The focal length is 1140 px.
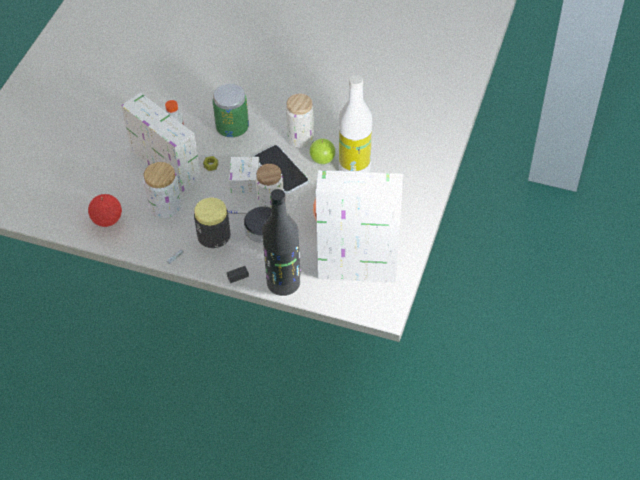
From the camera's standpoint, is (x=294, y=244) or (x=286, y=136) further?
(x=286, y=136)

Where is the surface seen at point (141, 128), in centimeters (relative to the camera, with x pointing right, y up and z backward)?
(-41.5, 25.9, -265.6)

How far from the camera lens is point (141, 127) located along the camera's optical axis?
2.653m

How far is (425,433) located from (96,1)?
5.033ft

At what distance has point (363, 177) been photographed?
2322 millimetres

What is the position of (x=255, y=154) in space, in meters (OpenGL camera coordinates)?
(-0.156, 0.207, -2.766)

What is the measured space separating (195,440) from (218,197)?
36.40 inches

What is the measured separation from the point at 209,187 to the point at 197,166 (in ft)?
0.196

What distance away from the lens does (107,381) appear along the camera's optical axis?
343.2cm

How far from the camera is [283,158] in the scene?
275.4cm

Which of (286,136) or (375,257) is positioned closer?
(375,257)

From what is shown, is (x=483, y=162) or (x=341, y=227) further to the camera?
(x=483, y=162)

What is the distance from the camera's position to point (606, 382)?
340.5 cm

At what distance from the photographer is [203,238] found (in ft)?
8.436

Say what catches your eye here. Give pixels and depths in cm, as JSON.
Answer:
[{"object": "jar", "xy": [212, 223], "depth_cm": 252.7}]

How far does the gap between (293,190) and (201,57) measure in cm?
52.7

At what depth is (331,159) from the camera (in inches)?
107.38

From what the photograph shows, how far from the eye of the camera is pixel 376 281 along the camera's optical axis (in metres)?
2.533
